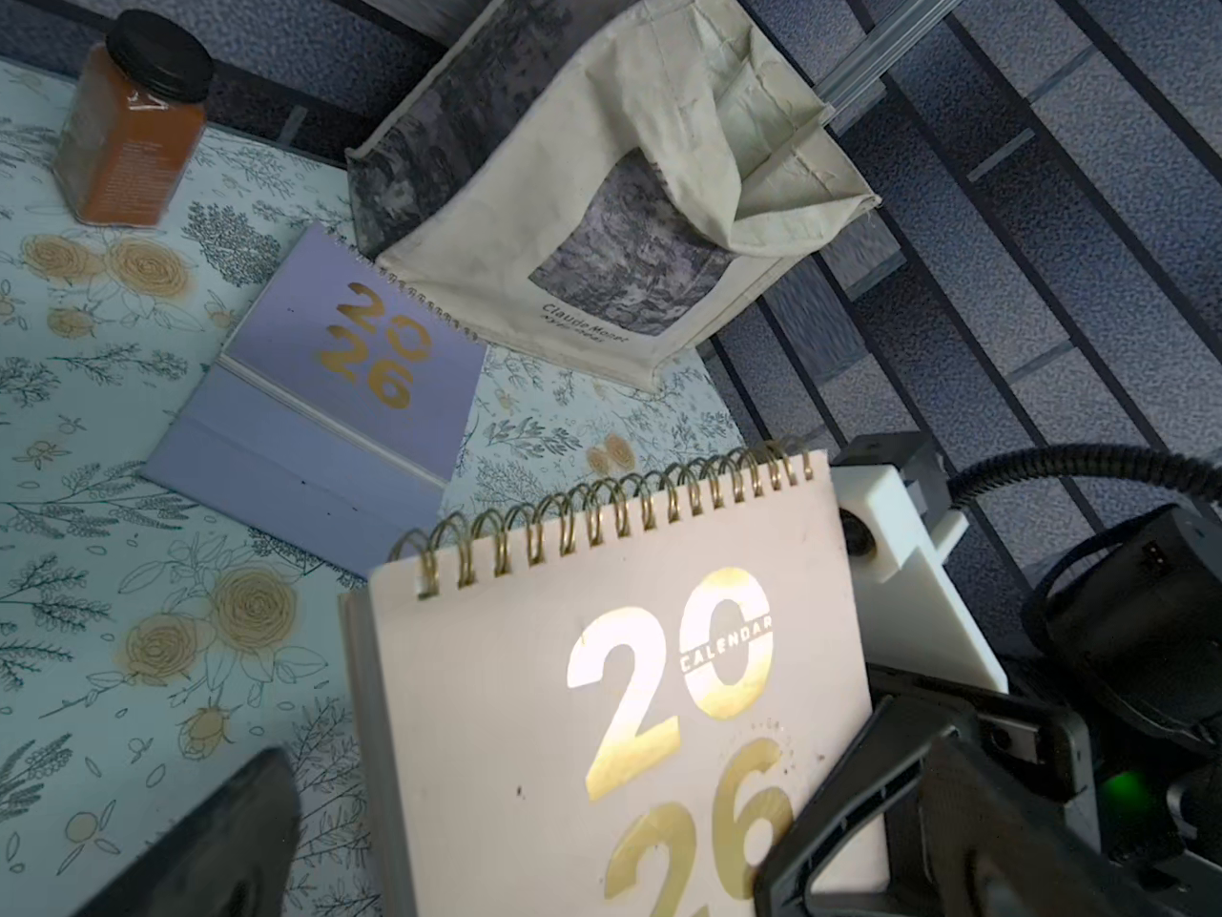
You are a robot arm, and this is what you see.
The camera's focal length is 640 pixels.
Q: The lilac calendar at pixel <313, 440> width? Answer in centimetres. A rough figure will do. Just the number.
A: 15
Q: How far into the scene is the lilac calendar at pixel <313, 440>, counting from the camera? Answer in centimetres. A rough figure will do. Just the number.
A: 38
